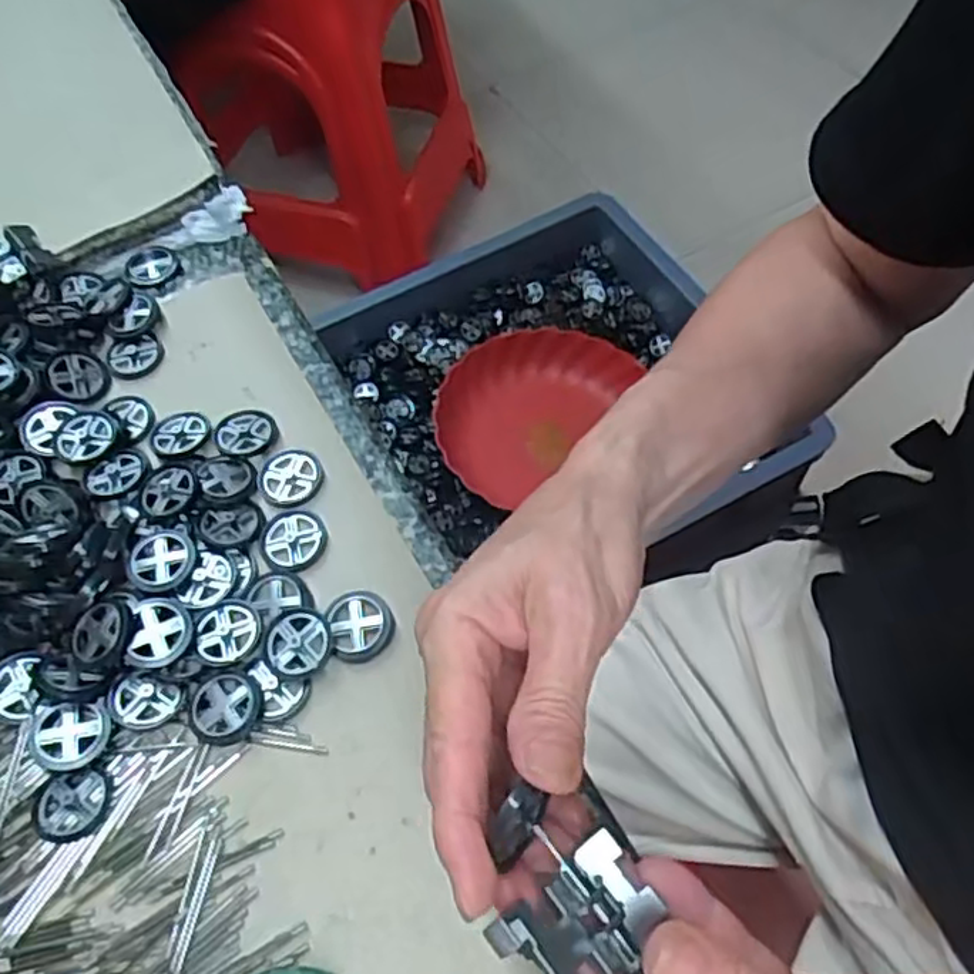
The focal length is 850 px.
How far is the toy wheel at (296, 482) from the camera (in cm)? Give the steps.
Endpoints: (259, 478), (324, 478)
Real size ≈ 2.8 cm
Size in pixels = 324 − 259 = 65 px
Depth = focal length × real size / size in pixels = 850 × 2.8 / 65 = 36.6 cm
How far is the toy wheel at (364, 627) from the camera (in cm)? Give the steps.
Endpoints: (360, 591), (360, 663)
Real size ≈ 2.8 cm
Size in pixels = 663 − 591 = 72 px
Depth = focal length × real size / size in pixels = 850 × 2.8 / 72 = 33.1 cm
